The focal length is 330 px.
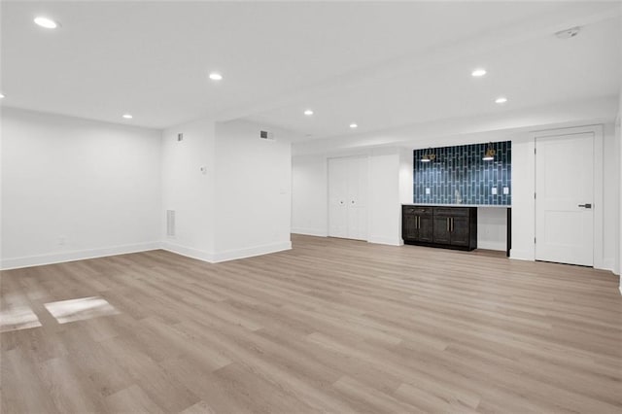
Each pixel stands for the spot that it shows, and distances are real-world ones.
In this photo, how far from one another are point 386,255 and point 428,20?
443 cm

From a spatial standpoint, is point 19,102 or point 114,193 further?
point 114,193

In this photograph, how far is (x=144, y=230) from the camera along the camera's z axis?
22.1 ft

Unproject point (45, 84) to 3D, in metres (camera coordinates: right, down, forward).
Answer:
(-3.29, -1.52, 4.05)

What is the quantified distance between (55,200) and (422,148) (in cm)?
748

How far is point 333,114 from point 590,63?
132 inches

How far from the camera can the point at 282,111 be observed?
17.7 feet

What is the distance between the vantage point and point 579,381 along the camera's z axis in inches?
78.9

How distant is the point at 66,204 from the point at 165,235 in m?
1.78

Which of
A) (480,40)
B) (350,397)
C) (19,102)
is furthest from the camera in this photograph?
(19,102)

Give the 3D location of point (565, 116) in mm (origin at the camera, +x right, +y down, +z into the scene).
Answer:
(3848, -1376, 4965)

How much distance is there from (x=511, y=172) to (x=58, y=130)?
8133mm

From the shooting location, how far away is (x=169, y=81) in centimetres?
398

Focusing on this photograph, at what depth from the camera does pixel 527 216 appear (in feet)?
19.1

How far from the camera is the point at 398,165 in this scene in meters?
7.57

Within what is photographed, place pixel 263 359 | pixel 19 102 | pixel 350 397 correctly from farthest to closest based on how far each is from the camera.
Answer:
pixel 19 102 > pixel 263 359 > pixel 350 397

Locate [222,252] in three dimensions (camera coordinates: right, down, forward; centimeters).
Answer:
(-154, 78, 568)

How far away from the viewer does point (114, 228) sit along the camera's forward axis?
631 cm

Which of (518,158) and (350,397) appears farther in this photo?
(518,158)

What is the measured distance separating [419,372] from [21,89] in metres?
5.59

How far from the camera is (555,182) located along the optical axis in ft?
18.1

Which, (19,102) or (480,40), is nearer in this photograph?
(480,40)

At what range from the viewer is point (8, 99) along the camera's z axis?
4695 mm
